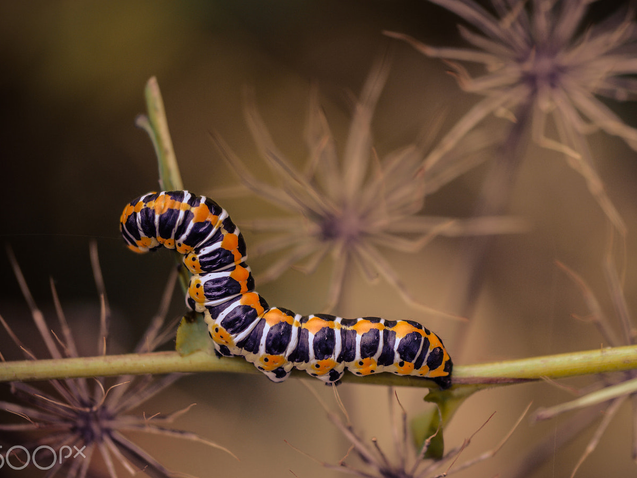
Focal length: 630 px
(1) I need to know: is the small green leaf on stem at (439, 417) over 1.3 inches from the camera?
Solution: Yes.
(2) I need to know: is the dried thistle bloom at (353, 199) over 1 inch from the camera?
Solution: Yes.
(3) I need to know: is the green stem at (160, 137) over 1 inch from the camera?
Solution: Yes.
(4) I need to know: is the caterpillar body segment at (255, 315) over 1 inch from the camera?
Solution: Yes.
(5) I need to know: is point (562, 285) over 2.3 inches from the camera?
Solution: Yes.
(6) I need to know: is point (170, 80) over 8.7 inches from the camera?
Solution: No.
